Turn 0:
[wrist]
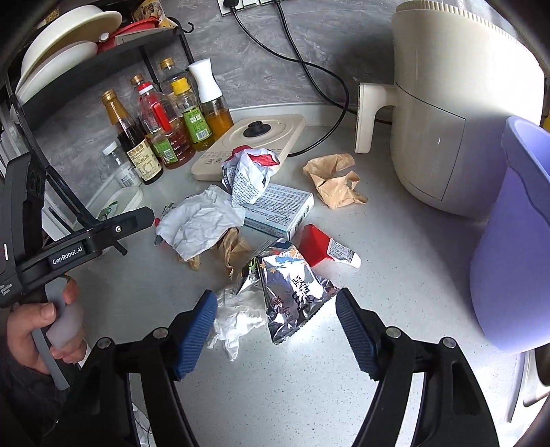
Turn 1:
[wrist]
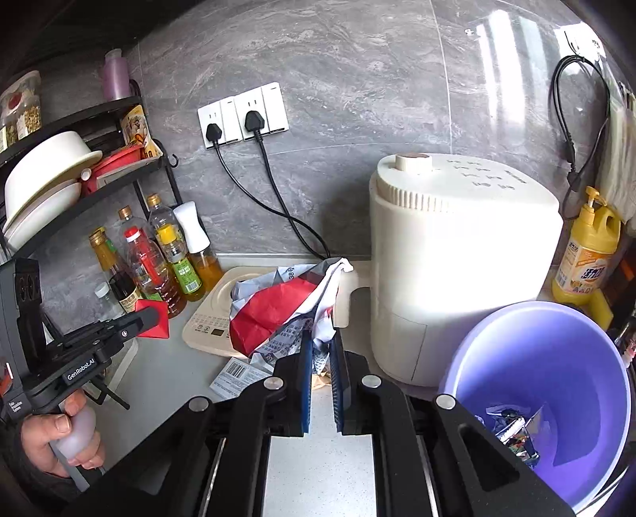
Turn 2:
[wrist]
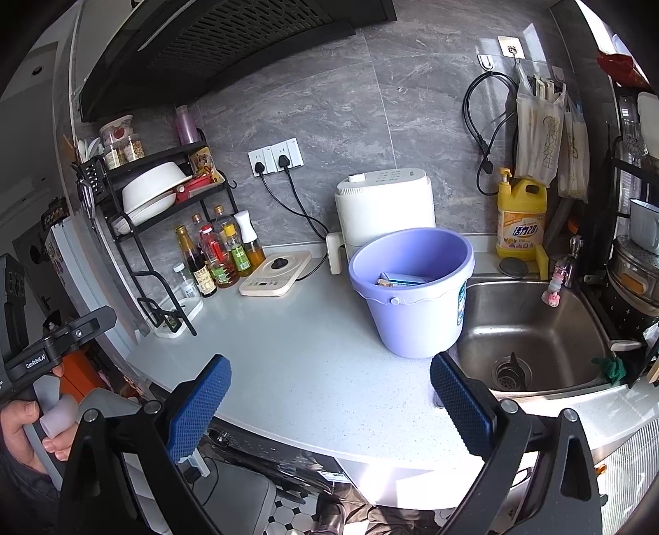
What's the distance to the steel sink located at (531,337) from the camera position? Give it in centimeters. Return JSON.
{"answer_cm": 50.3}
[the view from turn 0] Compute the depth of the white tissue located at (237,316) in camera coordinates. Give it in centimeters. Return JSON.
{"answer_cm": 17.8}
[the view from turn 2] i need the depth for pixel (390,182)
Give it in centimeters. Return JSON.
{"answer_cm": 44.2}
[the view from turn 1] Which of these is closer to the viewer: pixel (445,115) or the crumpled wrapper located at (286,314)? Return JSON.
{"answer": "crumpled wrapper located at (286,314)"}
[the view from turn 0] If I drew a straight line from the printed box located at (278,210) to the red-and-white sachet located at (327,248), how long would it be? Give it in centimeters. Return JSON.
{"answer_cm": 7.8}
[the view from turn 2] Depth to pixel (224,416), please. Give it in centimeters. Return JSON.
{"answer_cm": 38.4}
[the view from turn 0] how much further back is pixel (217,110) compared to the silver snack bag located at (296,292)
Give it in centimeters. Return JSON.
{"answer_cm": 23.6}
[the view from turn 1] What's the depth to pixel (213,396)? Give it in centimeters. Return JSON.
{"answer_cm": 31.7}
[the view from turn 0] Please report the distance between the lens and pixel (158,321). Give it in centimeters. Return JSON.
{"answer_cm": 21.0}
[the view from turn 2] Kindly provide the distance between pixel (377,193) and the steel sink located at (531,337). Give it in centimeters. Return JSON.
{"answer_cm": 55.4}
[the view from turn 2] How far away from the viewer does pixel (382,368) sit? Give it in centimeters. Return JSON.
{"answer_cm": 40.4}
